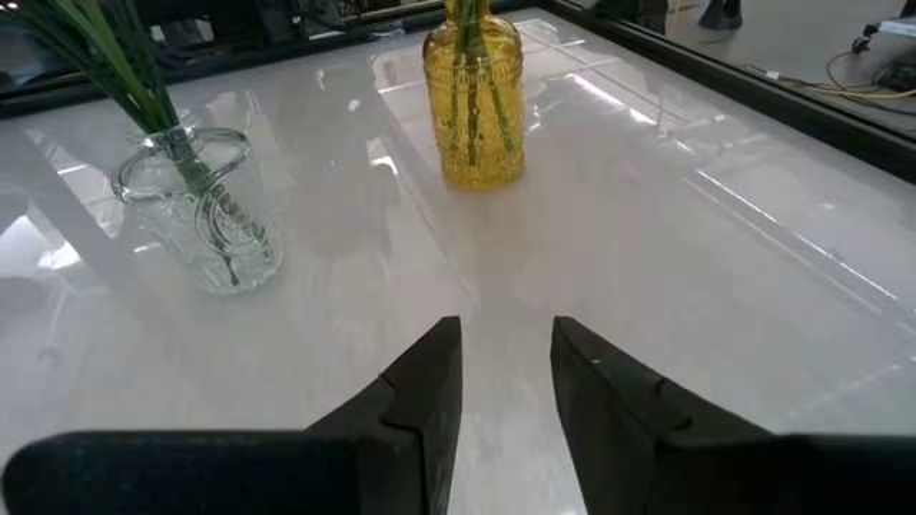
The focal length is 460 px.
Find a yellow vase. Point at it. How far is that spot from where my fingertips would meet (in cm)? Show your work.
Where the fingertips would meet: pixel (508, 338), depth ≈ 10.9 cm
Yellow vase: pixel (473, 100), depth ≈ 29.3 cm
Forward = object depth − fingertip depth = 29.3 − 10.9 = 18.4 cm
Right of the fingertips ≈ -0.4 cm
Down from the fingertips ≈ -12.0 cm
Straight-line distance = √(forward² + right² + down²) = √(18.4² + (-0.4)² + (-12.0)²) = 22.0 cm
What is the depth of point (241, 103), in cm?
50.5
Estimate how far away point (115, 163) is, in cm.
42.5
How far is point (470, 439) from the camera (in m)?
0.195
